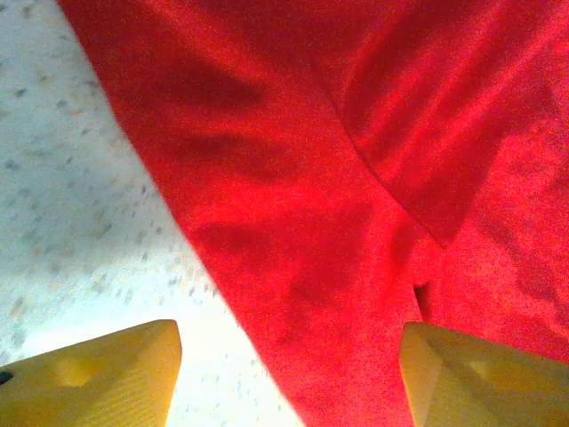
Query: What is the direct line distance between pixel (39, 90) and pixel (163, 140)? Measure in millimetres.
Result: 33 mm
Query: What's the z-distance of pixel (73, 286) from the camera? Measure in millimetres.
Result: 107 mm
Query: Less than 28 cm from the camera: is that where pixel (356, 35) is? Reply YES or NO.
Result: YES
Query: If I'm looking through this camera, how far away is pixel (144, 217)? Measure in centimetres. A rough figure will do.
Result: 11 cm
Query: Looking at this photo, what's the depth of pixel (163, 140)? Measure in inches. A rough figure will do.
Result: 4 in
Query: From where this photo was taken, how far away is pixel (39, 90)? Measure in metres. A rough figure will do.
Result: 0.09 m
